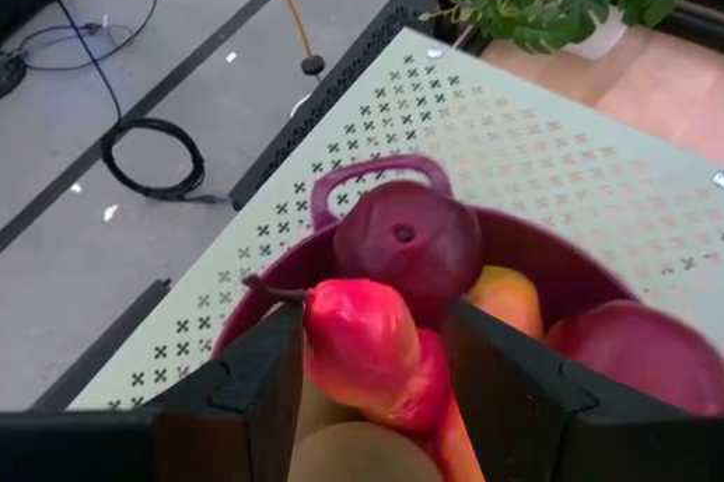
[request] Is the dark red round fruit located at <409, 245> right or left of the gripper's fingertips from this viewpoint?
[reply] right
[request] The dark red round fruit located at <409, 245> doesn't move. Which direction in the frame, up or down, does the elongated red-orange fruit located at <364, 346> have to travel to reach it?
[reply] up
